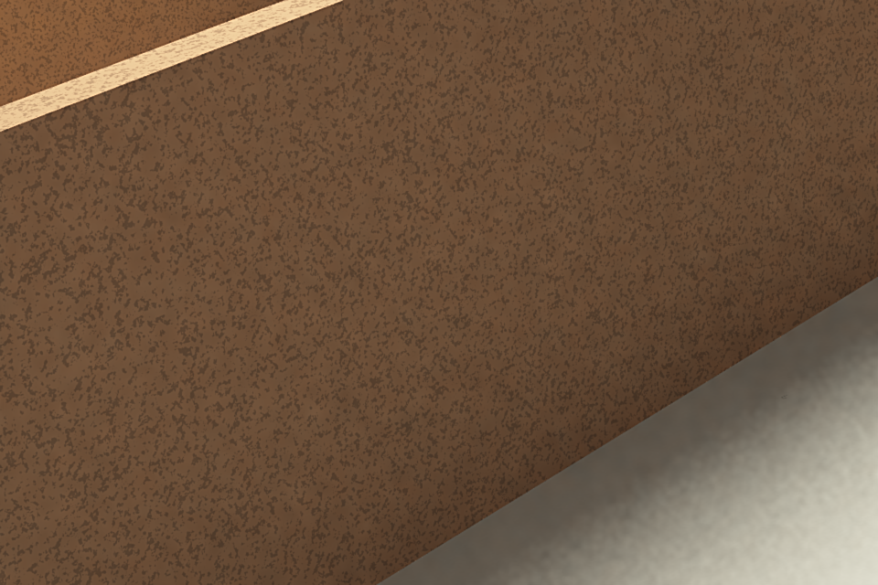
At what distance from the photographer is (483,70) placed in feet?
1.395

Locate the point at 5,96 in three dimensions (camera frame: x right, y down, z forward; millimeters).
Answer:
(-141, -64, 681)

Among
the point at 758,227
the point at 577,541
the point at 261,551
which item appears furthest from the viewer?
the point at 758,227

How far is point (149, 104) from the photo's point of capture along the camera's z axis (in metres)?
0.370

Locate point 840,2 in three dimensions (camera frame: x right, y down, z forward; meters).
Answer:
(0.097, -0.070, 0.503)

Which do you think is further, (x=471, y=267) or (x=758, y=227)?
(x=758, y=227)

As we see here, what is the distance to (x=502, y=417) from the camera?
0.448 m

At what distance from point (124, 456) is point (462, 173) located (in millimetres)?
94

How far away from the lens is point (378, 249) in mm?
414

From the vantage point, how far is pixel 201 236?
0.384 metres

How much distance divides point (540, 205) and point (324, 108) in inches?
2.58

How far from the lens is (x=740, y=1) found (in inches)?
18.79

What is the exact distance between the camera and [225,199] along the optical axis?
1.265ft

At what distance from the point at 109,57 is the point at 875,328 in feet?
1.008

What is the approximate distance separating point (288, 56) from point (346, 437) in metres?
0.079

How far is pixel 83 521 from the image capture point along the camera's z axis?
377 mm

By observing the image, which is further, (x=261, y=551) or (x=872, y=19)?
(x=872, y=19)

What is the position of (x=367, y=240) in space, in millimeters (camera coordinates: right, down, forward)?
(-14, -10, 412)

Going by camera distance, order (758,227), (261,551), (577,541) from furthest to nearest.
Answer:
(758,227) > (577,541) > (261,551)

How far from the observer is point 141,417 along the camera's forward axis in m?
0.382

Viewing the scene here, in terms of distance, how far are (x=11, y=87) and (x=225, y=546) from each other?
319mm

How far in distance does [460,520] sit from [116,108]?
5.08 inches
